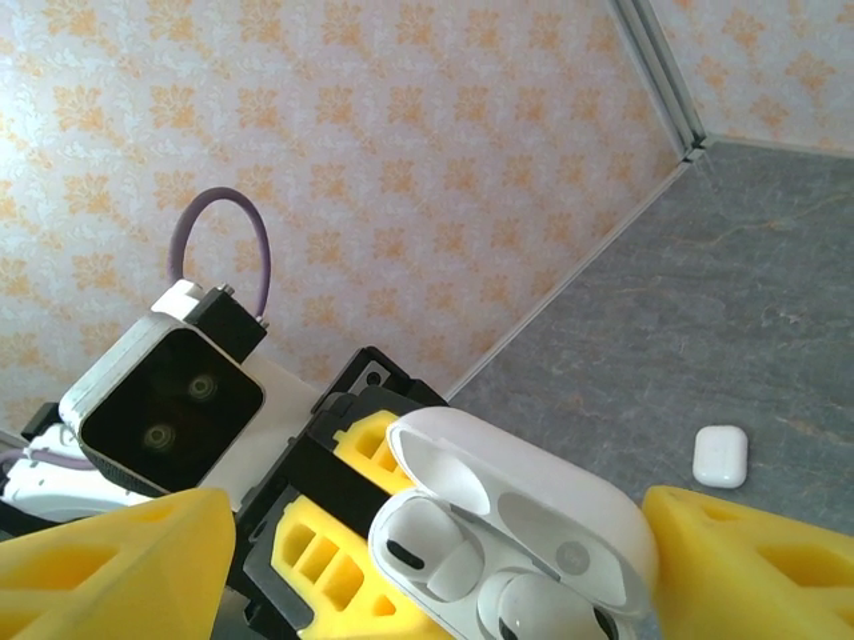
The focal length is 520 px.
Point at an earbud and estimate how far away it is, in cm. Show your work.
Position in the image: (521, 606)
Edge pixels: (478, 606), (591, 606)
Span in the image = 591 − 478 = 113 px
Actual span ≈ 2.2 cm
Depth = focal length × actual span / span in the image = 520 × 2.2 / 113 = 10.1 cm
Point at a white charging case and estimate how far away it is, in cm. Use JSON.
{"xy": [538, 514], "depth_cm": 9.0}
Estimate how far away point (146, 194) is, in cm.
62.5
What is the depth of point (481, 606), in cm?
10.0
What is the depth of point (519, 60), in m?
0.718
